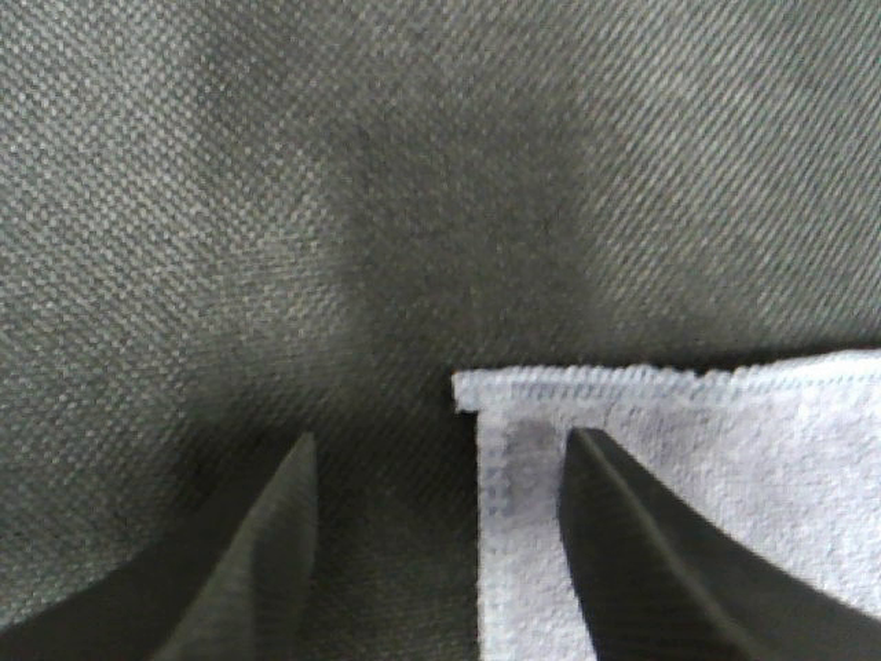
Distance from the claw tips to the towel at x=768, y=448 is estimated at 2.5 inches.
